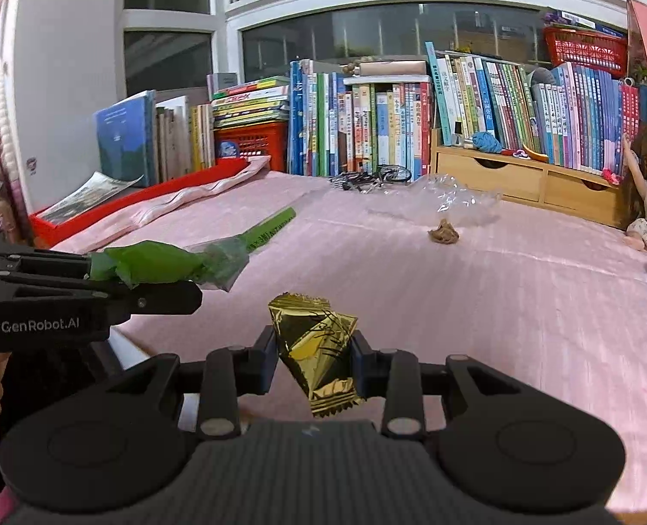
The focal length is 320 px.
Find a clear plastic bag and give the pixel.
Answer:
[452,198]

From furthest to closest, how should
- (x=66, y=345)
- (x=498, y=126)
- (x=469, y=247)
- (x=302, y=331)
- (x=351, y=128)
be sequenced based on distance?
(x=351, y=128)
(x=498, y=126)
(x=469, y=247)
(x=302, y=331)
(x=66, y=345)

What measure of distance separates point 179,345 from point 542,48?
3.452 feet

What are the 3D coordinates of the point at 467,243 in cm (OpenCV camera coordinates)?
(18.6, -2.4, 38.4)

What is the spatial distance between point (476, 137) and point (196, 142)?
0.69 meters

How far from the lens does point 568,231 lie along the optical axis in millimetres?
415

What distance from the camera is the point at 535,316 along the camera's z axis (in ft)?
0.80

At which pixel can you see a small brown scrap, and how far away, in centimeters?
(443,234), 38.2 centimeters

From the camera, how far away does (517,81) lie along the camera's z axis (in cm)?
51.8

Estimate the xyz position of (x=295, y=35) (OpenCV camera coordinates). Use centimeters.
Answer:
(-9.2, -79.6, 91.2)

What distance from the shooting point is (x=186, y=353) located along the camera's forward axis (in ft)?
0.75

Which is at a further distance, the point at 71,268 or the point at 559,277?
the point at 559,277

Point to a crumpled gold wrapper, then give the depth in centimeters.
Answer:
(315, 349), 12.5 centimeters

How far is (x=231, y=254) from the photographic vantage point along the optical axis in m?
0.18

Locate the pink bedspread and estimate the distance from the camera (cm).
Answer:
(508,294), 28.0 cm

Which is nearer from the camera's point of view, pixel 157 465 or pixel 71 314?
pixel 157 465

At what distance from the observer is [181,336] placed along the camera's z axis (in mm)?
249

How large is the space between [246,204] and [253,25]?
787mm

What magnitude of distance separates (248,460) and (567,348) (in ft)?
0.89

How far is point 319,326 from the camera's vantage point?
13.0 centimetres

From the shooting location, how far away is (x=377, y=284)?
0.31 meters
